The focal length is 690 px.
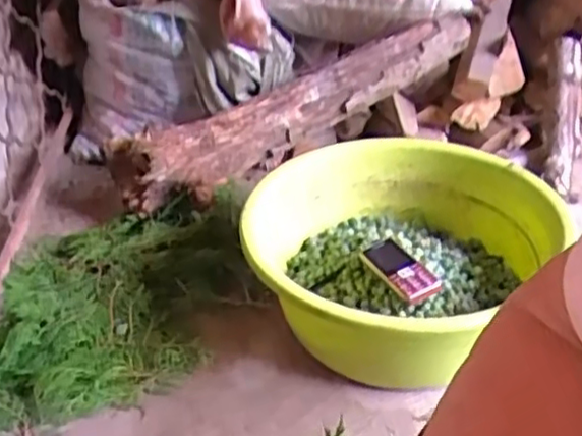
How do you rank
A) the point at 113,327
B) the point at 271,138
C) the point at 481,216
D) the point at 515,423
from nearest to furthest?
the point at 515,423, the point at 113,327, the point at 481,216, the point at 271,138

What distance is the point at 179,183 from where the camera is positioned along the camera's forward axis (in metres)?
1.208

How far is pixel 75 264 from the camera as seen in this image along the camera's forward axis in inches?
44.41

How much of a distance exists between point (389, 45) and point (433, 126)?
215mm

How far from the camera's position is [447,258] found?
1.025 meters

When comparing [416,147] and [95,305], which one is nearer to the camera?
[95,305]

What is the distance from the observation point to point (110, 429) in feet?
2.918

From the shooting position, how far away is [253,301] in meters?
1.078

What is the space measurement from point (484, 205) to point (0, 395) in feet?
2.573

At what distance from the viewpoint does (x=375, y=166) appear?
45.25 inches

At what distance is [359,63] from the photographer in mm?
1298

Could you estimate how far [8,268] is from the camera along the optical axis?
1140 millimetres

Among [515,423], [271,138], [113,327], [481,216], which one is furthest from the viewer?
[271,138]

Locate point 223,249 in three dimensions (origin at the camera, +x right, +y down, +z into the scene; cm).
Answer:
(-11.7, 5.4, 118.8)

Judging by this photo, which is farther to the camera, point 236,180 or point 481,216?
point 236,180

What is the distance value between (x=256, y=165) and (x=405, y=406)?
0.593 meters

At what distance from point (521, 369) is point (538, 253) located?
2.511 feet

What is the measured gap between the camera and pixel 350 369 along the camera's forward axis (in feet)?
3.107

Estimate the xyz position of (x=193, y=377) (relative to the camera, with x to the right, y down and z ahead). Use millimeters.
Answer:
(-137, 225, 968)

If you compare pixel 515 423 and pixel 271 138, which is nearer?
pixel 515 423

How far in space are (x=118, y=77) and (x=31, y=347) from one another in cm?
61.9

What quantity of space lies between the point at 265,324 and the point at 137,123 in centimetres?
63.1

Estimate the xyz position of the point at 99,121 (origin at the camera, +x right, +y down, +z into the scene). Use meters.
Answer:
(-0.424, -0.213, 1.513)
